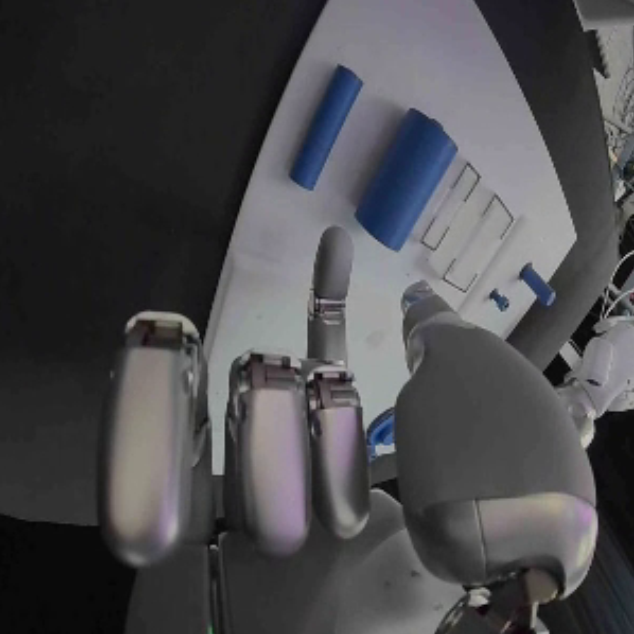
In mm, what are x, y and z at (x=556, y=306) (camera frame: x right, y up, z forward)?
(400, 18, 371)

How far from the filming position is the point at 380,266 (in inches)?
7.82

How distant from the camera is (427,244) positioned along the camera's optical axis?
18.6cm

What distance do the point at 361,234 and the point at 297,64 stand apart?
91mm

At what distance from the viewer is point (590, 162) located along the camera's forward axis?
0.690 feet

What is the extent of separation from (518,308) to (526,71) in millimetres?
242

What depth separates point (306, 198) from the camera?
0.509ft

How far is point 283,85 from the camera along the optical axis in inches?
4.71

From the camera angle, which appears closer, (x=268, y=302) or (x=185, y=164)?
(x=185, y=164)

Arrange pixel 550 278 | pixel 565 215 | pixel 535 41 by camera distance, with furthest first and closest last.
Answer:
1. pixel 550 278
2. pixel 565 215
3. pixel 535 41

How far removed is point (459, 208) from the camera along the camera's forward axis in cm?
17.7

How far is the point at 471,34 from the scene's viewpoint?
0.395ft

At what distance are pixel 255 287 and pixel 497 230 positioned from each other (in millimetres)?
181

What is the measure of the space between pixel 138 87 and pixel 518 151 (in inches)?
9.78

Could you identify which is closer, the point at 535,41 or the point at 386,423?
the point at 535,41

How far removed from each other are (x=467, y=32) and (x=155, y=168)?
17.8cm

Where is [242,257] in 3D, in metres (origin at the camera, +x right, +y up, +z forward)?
(-0.040, 0.025, 0.151)

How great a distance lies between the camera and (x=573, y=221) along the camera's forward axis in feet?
0.843

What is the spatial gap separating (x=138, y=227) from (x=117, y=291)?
1.45 inches

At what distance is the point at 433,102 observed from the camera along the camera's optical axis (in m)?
0.141

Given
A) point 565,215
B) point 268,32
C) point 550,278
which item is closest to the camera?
point 268,32

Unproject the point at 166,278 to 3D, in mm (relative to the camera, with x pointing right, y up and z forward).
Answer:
(-90, 18, 160)

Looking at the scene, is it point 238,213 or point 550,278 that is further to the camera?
point 550,278
